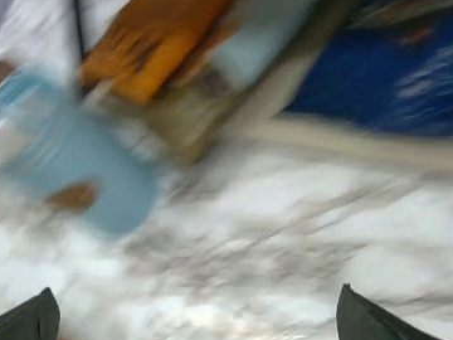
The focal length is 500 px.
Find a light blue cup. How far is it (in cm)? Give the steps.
Location: (77, 154)
Edge pixels: (40, 198), (94, 115)
Span in pixels = sqrt((94 - 40)^2 + (198 - 115)^2) = 99 px
Physical span: about 9.1 cm
Distance = focal length * physical span / span in pixels = 500 * 9.1 / 99 = 46.0 cm
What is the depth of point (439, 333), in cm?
35.0
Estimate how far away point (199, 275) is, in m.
0.464
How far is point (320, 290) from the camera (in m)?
0.404
